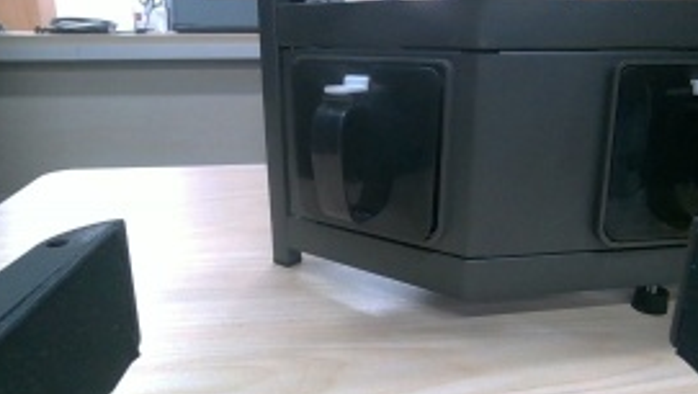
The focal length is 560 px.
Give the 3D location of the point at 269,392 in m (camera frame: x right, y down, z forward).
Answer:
(-0.026, 0.063, 0.177)

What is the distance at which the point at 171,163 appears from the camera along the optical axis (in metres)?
1.59

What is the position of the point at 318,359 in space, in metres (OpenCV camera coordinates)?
(-0.011, 0.057, 0.197)

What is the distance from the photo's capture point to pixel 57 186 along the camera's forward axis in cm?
44.2

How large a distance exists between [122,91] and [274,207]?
1405mm

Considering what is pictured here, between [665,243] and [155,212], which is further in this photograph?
[155,212]

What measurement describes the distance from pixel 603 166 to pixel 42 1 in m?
4.28

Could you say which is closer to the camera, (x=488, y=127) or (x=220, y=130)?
(x=488, y=127)

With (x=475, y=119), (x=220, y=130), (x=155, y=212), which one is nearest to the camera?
(x=475, y=119)

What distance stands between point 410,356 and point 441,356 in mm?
11

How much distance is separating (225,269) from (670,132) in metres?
0.20

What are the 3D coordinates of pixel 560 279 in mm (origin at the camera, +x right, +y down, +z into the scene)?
(82, 32, 218)

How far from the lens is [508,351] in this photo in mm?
204

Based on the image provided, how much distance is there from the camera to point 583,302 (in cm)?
24.5

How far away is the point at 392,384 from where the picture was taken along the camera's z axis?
18.2cm

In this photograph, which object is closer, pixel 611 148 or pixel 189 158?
pixel 611 148

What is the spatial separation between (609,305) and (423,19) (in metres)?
0.15

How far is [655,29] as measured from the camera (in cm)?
20.1

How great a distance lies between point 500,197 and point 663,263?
0.08 m

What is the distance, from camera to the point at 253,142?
1603 millimetres

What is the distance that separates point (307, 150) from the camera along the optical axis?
0.24m

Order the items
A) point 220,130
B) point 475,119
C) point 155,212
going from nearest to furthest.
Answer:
point 475,119
point 155,212
point 220,130

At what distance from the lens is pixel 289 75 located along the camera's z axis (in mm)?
236
